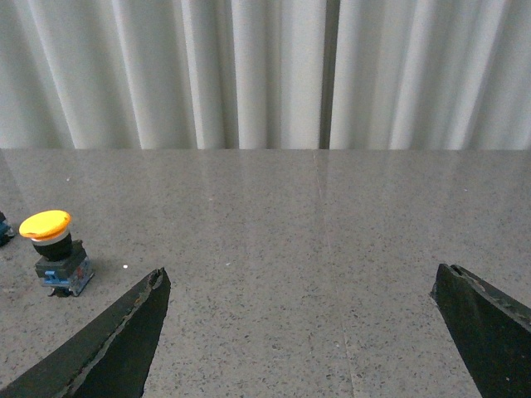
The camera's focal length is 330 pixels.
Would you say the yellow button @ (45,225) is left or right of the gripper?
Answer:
Left
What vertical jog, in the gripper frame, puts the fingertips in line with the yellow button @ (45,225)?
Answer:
8.8 centimetres down
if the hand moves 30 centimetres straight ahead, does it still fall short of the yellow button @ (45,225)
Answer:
No
